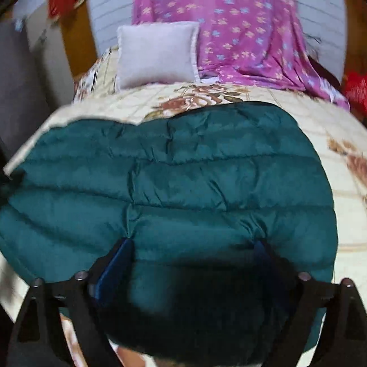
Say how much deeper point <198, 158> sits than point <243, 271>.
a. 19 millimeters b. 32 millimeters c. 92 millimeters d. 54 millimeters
d. 54 millimeters
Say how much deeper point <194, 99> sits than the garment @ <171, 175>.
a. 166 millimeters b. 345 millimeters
b. 345 millimeters
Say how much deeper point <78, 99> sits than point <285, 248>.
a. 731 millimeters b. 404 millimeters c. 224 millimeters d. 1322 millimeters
a. 731 millimeters
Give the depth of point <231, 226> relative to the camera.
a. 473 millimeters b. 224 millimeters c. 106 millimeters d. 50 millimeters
c. 106 millimeters
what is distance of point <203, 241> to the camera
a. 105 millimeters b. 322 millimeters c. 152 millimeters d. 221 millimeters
a. 105 millimeters
